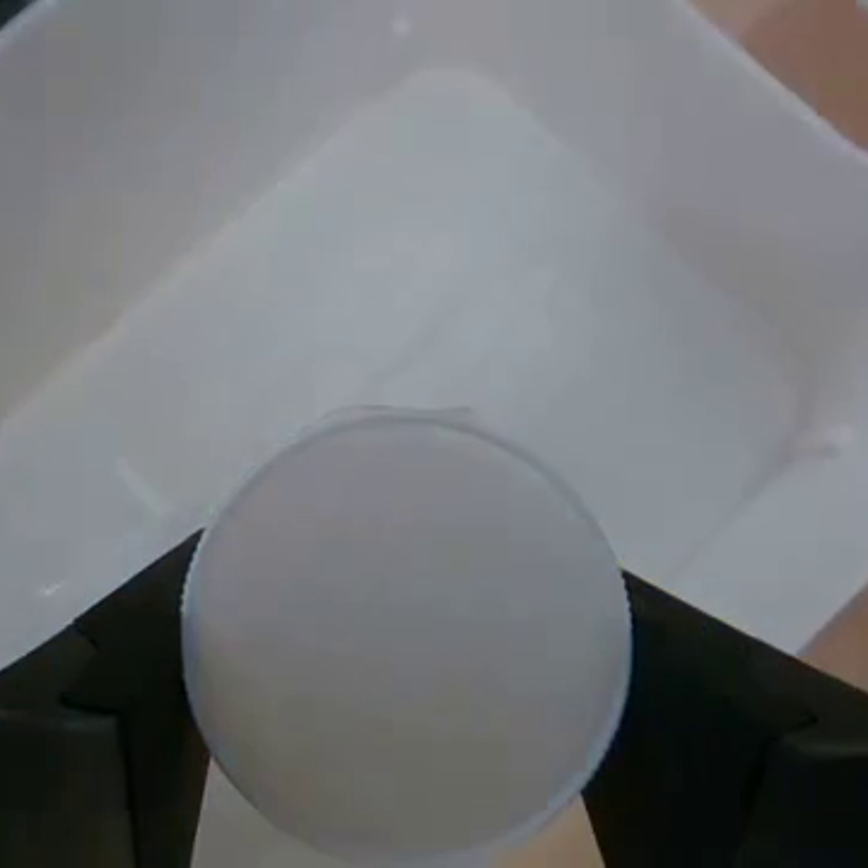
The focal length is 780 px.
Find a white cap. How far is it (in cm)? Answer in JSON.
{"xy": [408, 618], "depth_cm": 6.9}
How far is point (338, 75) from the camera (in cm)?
18.7
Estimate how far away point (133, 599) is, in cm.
8.1
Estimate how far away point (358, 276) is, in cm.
18.0
